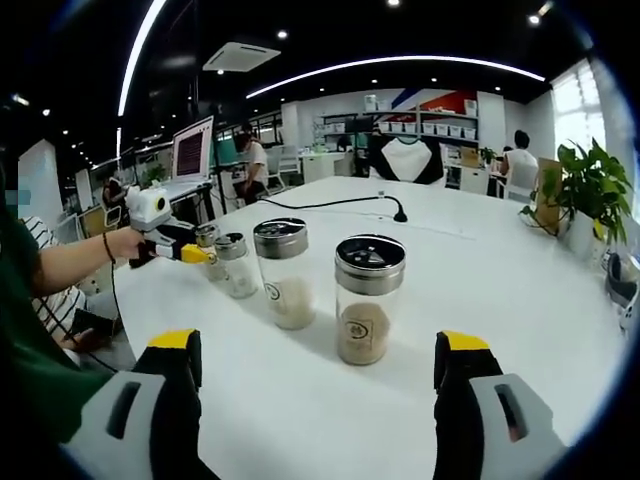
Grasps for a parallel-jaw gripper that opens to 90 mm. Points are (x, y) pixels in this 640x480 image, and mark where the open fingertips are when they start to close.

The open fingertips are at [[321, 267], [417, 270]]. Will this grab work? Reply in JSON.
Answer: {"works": true}

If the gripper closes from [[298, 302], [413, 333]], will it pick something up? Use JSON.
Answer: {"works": false, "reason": "misses"}

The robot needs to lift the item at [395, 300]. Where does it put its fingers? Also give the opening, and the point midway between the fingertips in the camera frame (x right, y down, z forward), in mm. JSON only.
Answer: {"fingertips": [[323, 278], [414, 284]], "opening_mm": 75, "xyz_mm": [40, 34, 163]}

